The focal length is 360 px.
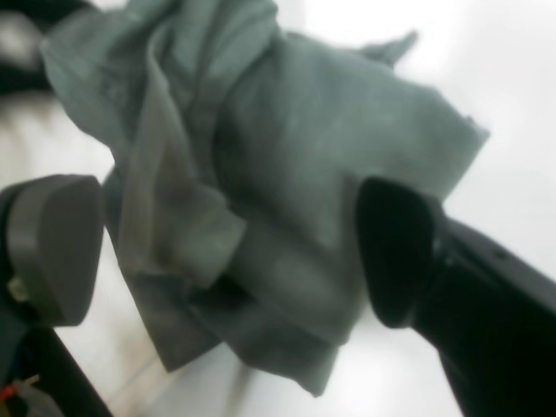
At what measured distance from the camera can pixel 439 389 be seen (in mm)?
179

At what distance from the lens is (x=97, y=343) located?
0.273 m

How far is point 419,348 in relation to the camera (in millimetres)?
184

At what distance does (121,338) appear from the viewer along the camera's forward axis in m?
0.264

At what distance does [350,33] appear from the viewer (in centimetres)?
22.8
